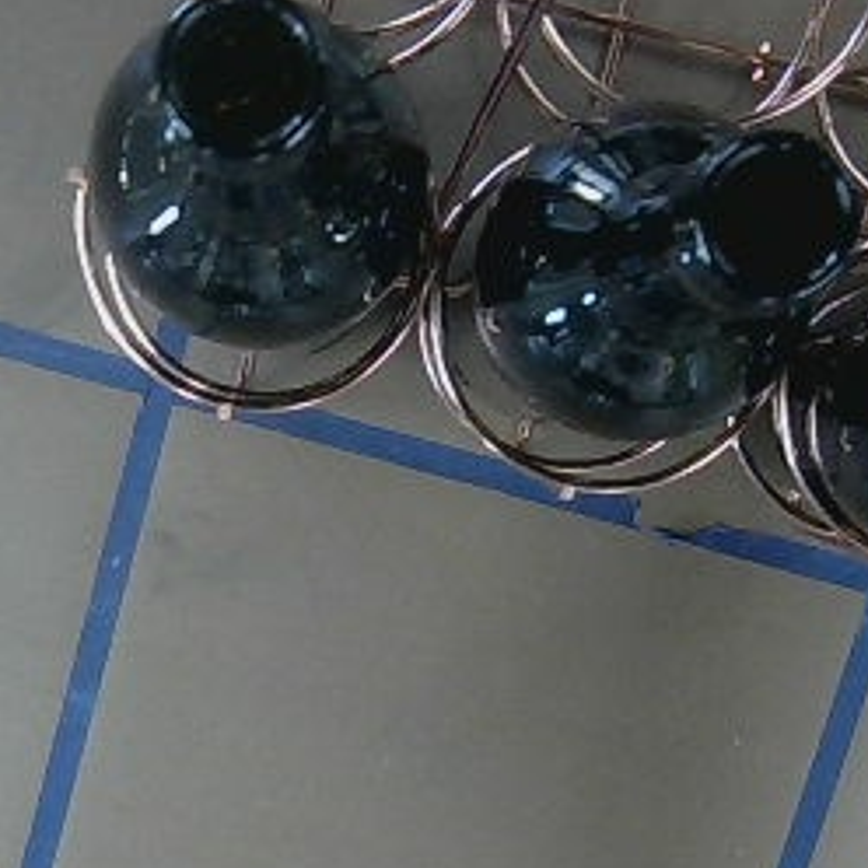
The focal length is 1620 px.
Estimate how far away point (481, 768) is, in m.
0.52
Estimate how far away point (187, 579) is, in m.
0.51
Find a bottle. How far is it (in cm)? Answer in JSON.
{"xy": [257, 152], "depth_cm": 24.4}
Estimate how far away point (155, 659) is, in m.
0.52
